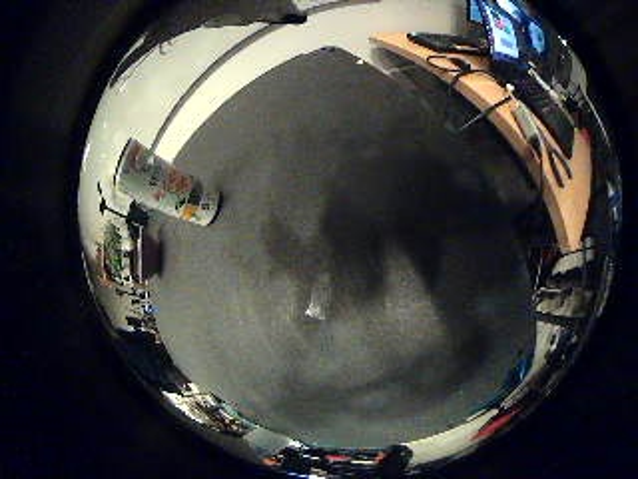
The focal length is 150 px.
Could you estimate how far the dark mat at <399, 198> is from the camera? About 127 millimeters.
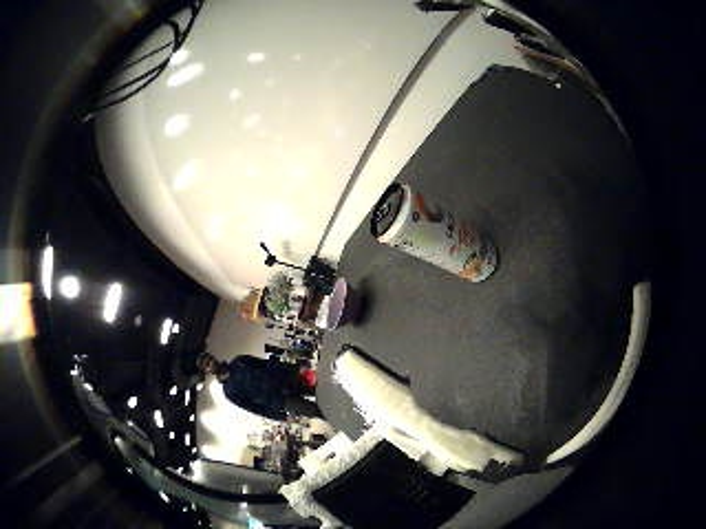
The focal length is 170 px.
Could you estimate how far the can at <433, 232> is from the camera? About 135 millimeters.
